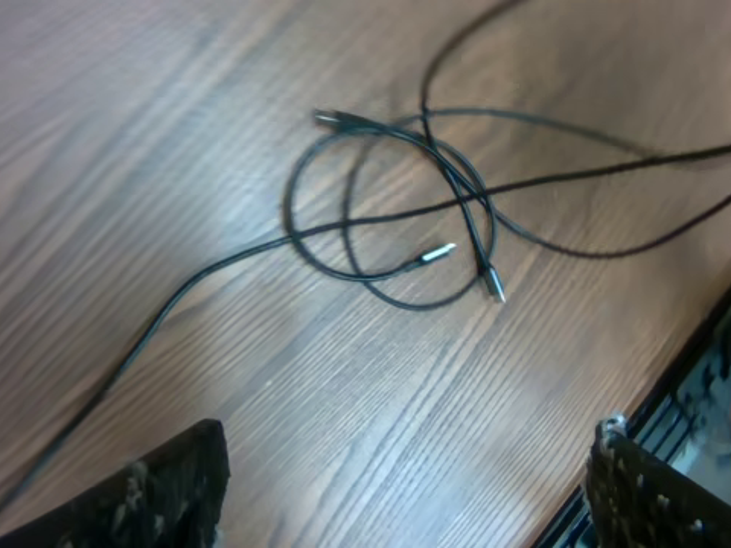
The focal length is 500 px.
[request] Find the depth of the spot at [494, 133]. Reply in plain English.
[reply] From the viewpoint of this photo, the spot at [494, 133] is 40.6cm away.
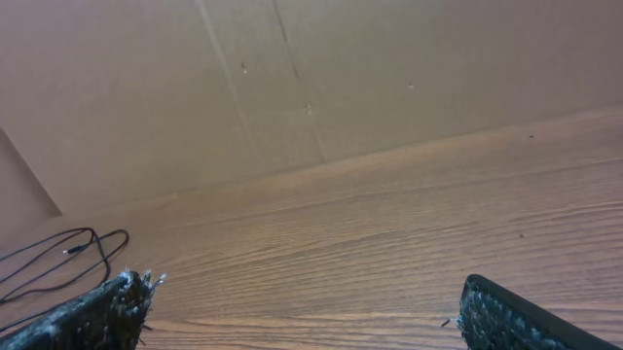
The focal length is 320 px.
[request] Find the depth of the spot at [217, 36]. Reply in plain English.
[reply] From the viewpoint of this photo, the spot at [217, 36] is 59.4cm away.
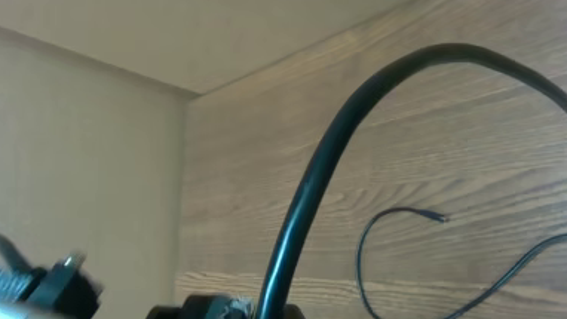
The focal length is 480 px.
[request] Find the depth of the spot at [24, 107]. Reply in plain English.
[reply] From the viewpoint of this photo, the spot at [24, 107] is 88.6cm away.
